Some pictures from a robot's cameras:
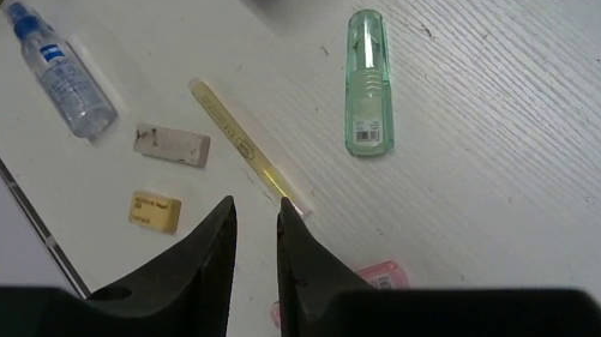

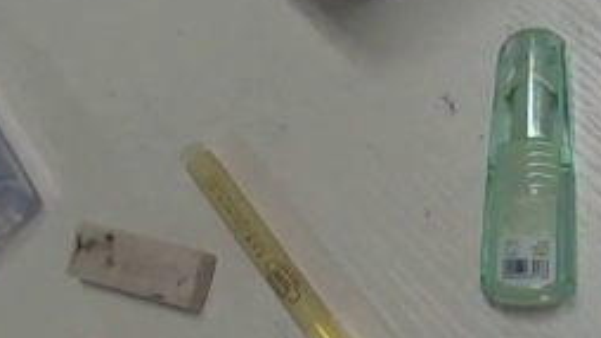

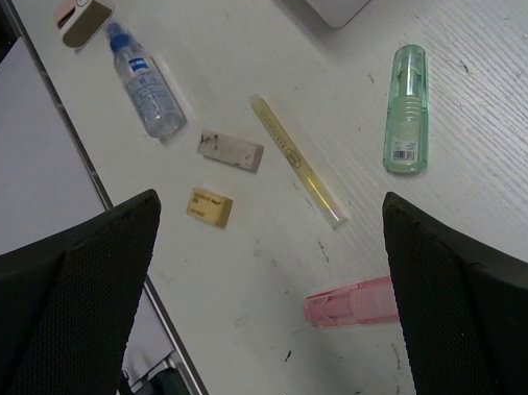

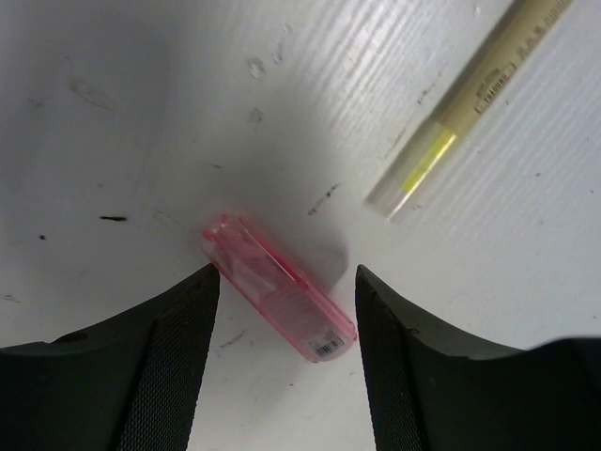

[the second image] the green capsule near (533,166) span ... 0.09 m
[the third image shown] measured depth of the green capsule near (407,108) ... 0.26 m
